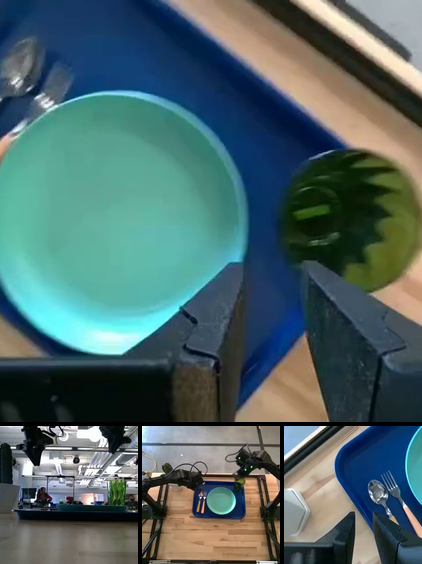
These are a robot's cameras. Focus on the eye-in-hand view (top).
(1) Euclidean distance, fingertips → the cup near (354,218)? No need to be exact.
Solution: The distance from the fingertips to the cup near (354,218) is 14 centimeters.
